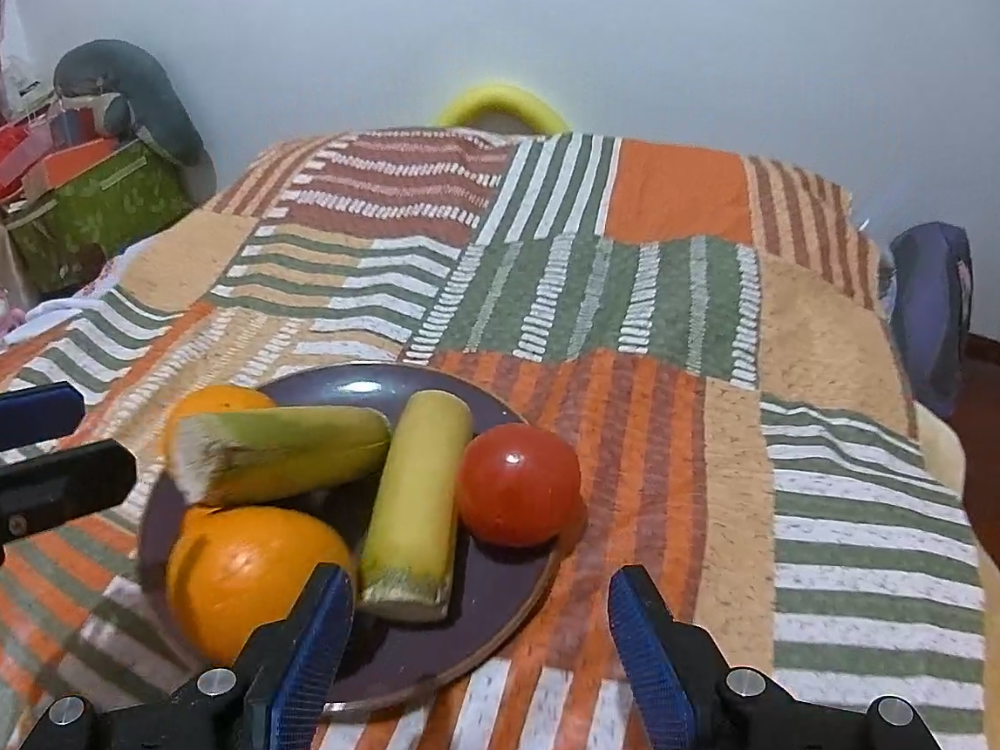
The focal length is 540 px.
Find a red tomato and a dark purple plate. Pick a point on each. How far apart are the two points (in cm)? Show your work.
Red tomato: pixel (521, 484), depth ≈ 19.6 cm
Dark purple plate: pixel (493, 610), depth ≈ 19.4 cm
Difference in the image plane ≈ 4.8 cm
Depth difference = 19.6 − 19.4 = 0.2 cm
Straight-line distance = √(difference in the image plane² + depth difference²) = √(4.8² + 0.2²) = 4.8 cm
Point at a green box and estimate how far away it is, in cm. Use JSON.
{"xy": [92, 207], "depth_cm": 106.8}
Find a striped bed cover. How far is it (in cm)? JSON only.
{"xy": [842, 478], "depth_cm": 21.9}
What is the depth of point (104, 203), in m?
1.097
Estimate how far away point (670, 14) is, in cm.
80.0
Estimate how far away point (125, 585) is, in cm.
21.9
